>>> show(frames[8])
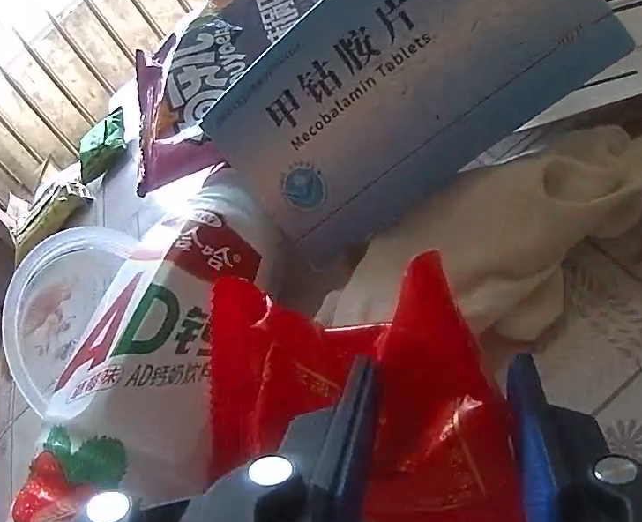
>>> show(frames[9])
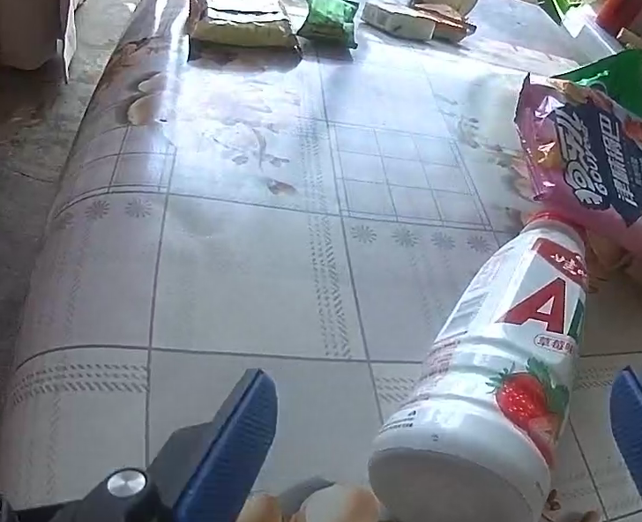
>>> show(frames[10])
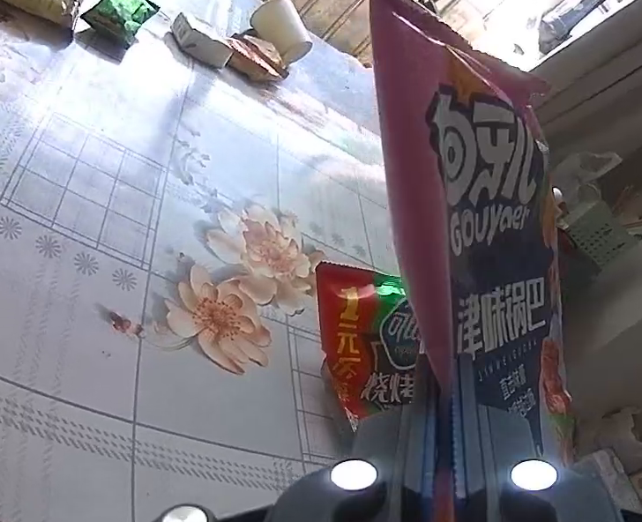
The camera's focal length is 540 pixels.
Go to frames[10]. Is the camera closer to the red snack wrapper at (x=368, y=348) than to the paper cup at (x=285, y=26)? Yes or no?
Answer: yes
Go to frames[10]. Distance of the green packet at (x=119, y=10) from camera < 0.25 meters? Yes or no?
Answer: no
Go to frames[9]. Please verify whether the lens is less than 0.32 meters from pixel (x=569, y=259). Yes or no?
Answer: yes
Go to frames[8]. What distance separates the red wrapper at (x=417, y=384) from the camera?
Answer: The depth is 0.110 meters.
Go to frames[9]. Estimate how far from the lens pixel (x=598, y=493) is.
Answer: Depth: 0.219 meters.
